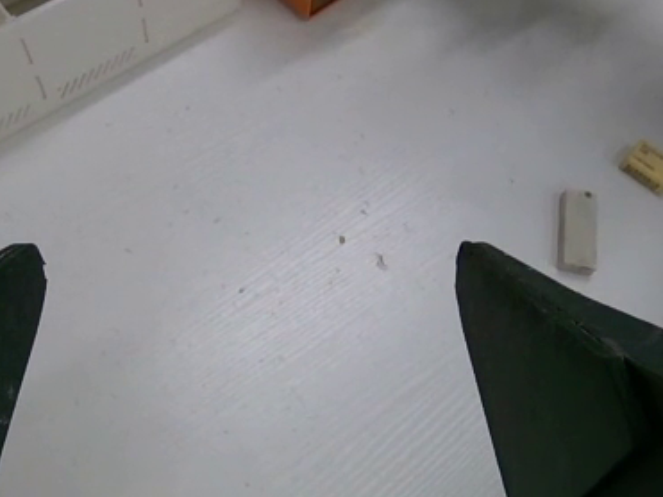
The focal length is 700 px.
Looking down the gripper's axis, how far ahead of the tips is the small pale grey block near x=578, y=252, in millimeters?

It's 156 millimeters.

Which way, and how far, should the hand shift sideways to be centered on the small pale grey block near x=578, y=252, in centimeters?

That's 19.7 centimeters right.

